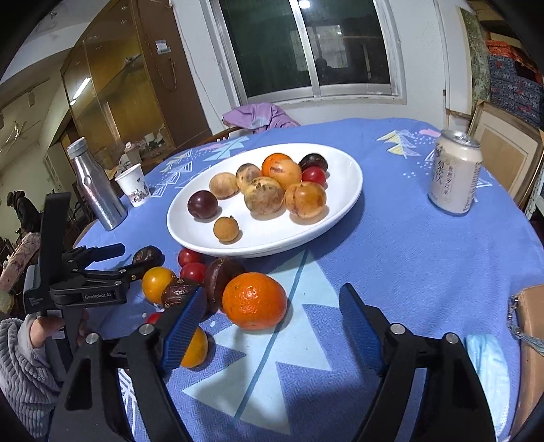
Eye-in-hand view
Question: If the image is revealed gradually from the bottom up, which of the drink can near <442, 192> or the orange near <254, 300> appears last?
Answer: the drink can

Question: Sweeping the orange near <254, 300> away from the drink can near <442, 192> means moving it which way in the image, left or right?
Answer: left

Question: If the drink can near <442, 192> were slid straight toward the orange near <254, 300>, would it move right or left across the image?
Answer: left

